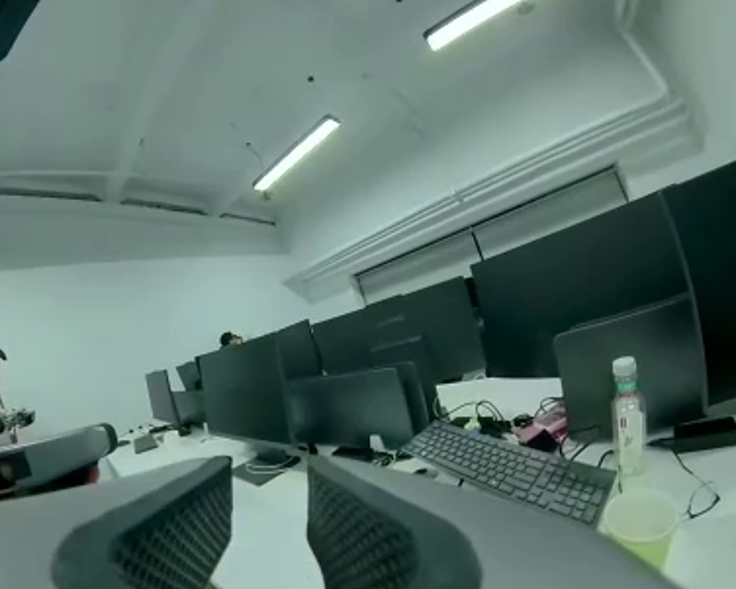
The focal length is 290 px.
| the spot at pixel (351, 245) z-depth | 3.81m |
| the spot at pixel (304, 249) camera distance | 4.50m |
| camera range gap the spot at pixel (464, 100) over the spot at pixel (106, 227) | 0.68m |
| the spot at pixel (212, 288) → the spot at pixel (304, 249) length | 1.66m |
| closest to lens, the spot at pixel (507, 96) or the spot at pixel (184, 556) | the spot at pixel (184, 556) |
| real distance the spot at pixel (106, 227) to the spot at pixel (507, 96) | 4.61m |
